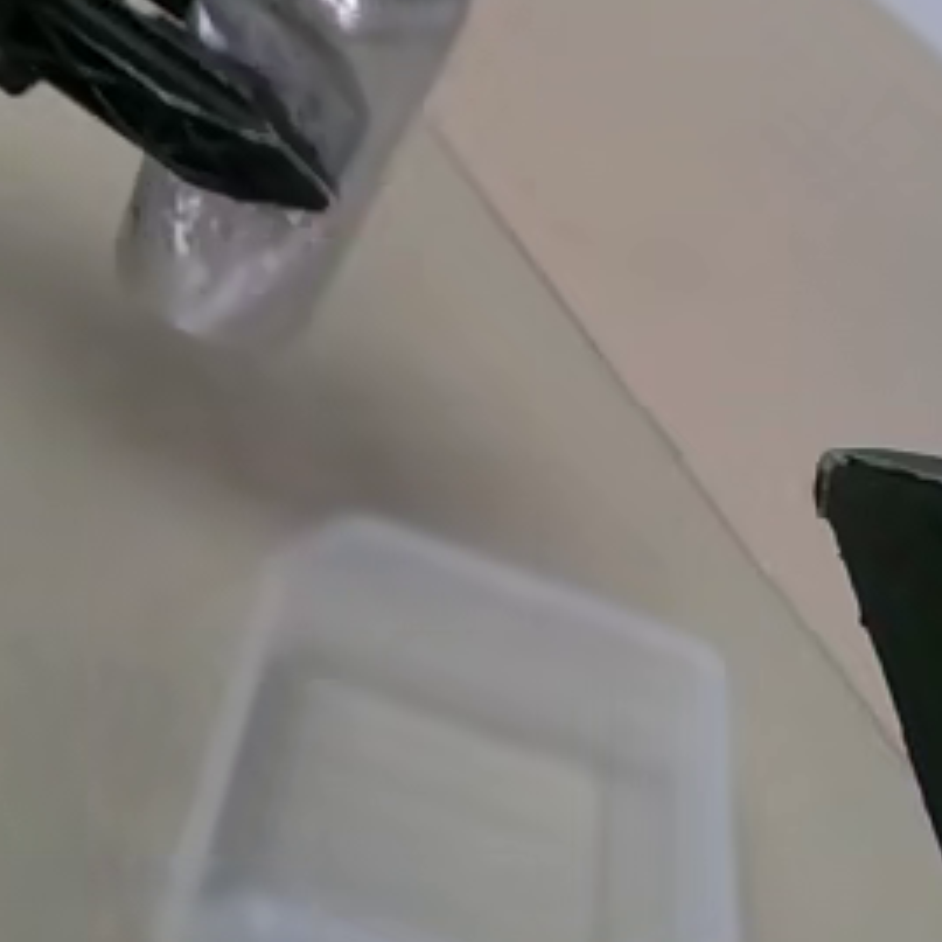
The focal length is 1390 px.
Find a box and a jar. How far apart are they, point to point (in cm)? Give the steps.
Box: at (474, 821), depth ≈ 30.6 cm
Jar: at (313, 89), depth ≈ 28.9 cm
Gap across the image ≈ 16.3 cm
Depth gap = 30.6 - 28.9 = 1.7 cm
Total distance = √(gap across the image² + depth gap²) = √(16.3² + 1.7²) = 16.4 cm
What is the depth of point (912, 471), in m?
0.091
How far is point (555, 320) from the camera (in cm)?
47.3
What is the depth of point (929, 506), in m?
0.088
